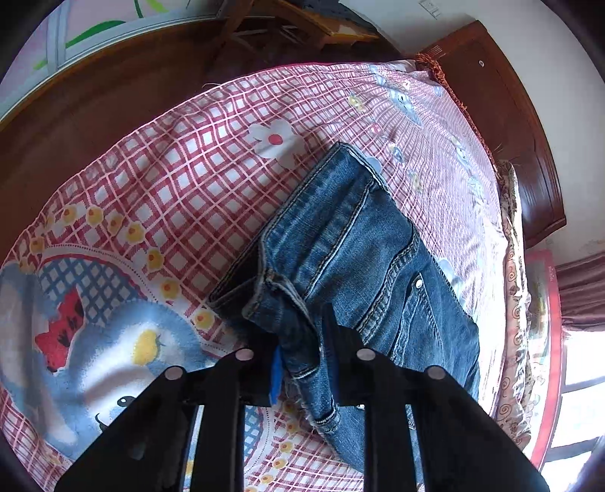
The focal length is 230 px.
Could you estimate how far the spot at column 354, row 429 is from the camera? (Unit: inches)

Along the camera's viewing axis, the spot at column 354, row 429 is 4.3 inches out.

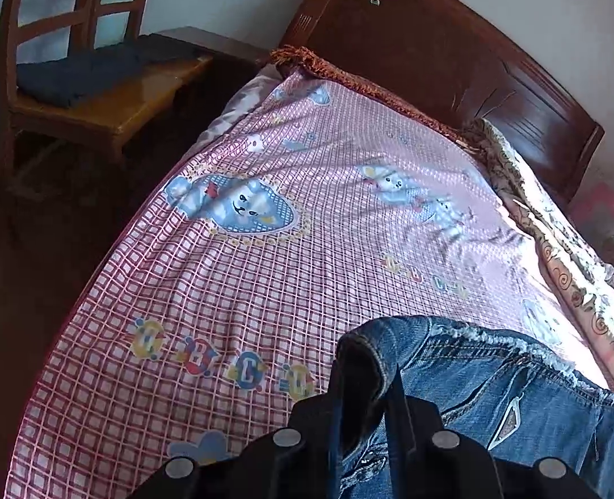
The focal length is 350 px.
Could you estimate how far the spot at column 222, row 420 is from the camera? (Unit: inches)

Along the camera's viewing axis, the spot at column 222, row 420 is 9.3 inches out.

